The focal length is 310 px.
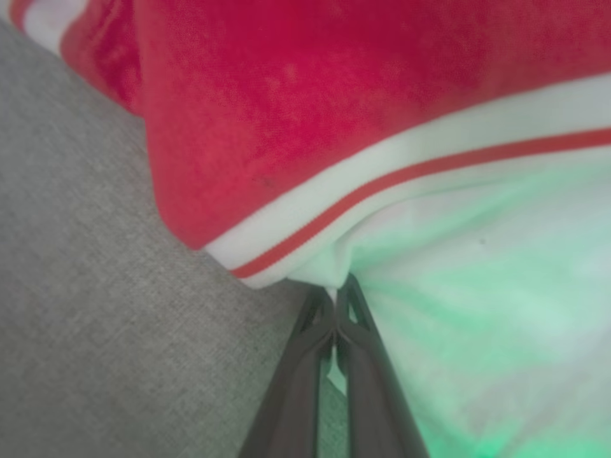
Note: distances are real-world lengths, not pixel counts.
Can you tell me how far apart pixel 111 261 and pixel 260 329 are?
47 millimetres

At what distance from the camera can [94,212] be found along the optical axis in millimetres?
93

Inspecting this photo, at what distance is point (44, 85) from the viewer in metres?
0.09

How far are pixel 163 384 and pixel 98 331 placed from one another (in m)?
0.03

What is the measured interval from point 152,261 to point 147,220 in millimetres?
12

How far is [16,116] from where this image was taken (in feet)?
0.30

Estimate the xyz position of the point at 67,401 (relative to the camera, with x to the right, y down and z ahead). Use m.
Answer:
(-0.073, 0.053, 0.099)

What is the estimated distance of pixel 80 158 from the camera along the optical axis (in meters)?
0.09

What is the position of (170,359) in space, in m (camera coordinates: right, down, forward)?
(-0.040, 0.039, 0.096)

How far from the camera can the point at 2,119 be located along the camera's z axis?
0.302 ft

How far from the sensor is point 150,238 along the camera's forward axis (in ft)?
0.31

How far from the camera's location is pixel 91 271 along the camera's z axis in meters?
0.10

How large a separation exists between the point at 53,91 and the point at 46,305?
6.2cm

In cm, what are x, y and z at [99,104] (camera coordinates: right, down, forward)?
(-5.9, -3.6, 9.3)

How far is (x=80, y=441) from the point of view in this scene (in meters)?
0.10

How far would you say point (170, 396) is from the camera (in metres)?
0.10

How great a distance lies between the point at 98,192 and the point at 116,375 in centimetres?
5.5
